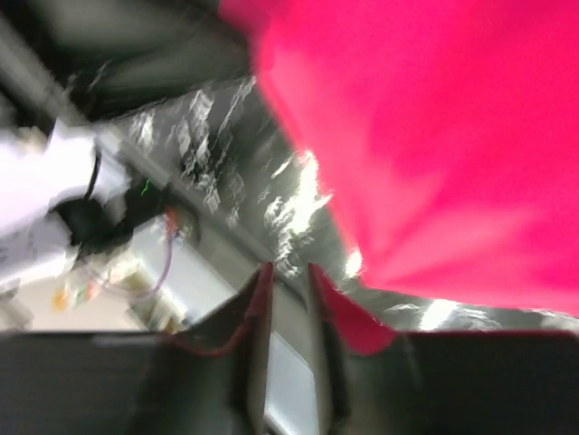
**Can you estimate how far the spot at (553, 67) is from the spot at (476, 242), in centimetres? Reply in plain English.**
In the real scene, the spot at (476, 242) and the spot at (553, 67) are separated by 8.2 cm, point to point.

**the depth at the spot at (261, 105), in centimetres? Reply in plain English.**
From the viewpoint of this photo, the spot at (261, 105) is 26.9 cm away.

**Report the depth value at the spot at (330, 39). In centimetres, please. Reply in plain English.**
The spot at (330, 39) lies at roughly 17.3 cm from the camera.

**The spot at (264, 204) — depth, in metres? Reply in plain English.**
The spot at (264, 204) sits 0.342 m from the camera.

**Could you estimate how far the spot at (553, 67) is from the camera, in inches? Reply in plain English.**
The spot at (553, 67) lies at roughly 4.9 in from the camera.

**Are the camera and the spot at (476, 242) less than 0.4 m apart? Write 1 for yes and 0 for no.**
1

